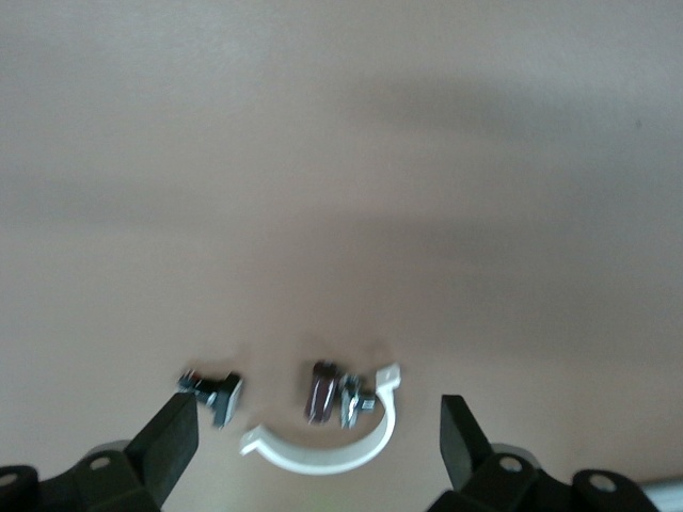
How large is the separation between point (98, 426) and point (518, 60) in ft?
1.810

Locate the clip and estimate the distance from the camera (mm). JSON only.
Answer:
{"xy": [352, 453], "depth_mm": 472}

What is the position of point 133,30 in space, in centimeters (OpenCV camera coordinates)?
(-15.3, -16.7, 29.8)

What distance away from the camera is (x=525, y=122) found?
331 millimetres

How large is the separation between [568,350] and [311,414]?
0.276 meters

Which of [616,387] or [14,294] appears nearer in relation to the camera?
[14,294]

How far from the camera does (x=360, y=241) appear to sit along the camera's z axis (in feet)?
1.223

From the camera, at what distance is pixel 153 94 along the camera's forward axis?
31.6 centimetres

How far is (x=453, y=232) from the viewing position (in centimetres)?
37.0

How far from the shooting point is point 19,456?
1.569ft

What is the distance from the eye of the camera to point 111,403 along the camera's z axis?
448mm

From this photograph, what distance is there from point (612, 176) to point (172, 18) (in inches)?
14.63

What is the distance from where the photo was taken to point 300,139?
334 mm

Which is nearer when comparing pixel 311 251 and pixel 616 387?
pixel 311 251

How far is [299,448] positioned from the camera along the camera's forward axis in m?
0.483

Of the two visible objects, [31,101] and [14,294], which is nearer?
[31,101]

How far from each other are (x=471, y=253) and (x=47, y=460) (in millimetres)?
535

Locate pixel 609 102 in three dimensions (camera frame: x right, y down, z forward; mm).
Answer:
(210, -125, 325)
